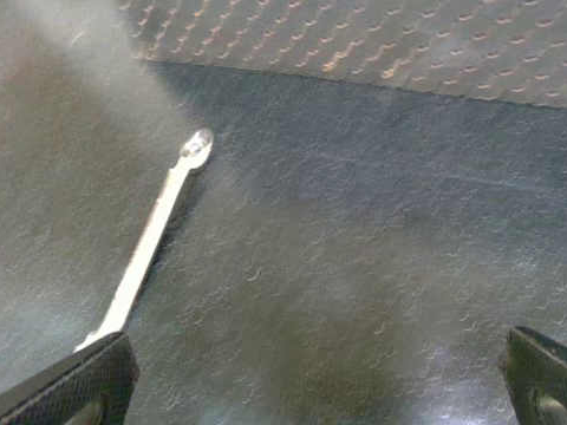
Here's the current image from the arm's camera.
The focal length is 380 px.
* **farther object (point (53, 71) | the wrench @ (158, 236)):** Point (53, 71).
* **point (82, 209) to point (478, 364) straight line:** 31.4 centimeters.
* **foreground pick, point (82, 209) vs point (515, 20):** Point (515, 20).
* **nearer of point (388, 367) and point (386, 51):** Point (388, 367).
